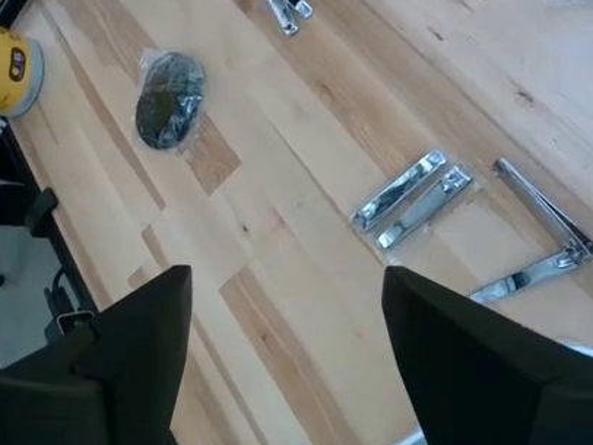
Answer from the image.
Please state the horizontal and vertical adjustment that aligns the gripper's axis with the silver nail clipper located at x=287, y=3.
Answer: 1.0in to the right, 2.9in up.
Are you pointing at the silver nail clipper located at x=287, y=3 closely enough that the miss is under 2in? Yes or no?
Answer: No.
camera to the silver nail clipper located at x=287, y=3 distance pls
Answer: 16.2in.
